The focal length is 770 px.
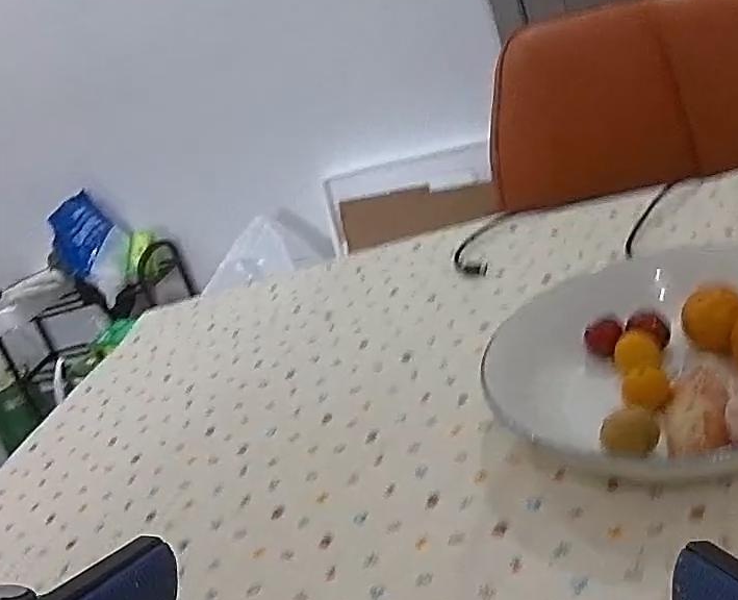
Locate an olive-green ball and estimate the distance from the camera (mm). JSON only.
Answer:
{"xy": [631, 432], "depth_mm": 335}

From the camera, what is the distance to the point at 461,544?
339mm

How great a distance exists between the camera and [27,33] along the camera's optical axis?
200.7 cm

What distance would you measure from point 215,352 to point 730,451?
1.481ft

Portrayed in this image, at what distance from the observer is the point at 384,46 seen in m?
1.845

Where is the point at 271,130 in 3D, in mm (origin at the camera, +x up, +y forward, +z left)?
(443, 1996, 257)

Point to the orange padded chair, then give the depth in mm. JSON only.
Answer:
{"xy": [691, 89], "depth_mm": 801}

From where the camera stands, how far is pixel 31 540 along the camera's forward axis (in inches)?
18.11

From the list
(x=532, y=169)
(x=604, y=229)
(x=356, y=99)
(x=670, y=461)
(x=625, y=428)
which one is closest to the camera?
(x=670, y=461)

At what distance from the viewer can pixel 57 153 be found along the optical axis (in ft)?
7.055

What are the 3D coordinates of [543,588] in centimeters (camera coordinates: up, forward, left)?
(-11.8, 30.0, -7.2)

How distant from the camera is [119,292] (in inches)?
81.37

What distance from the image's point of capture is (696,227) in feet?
1.847

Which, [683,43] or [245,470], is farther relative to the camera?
[683,43]

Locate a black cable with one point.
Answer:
[472, 267]

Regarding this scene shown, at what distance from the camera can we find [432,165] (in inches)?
75.82

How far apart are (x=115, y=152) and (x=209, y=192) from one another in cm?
31.1

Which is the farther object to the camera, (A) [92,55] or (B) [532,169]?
(A) [92,55]

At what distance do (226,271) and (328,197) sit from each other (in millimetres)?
328

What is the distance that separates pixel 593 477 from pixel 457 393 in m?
0.126
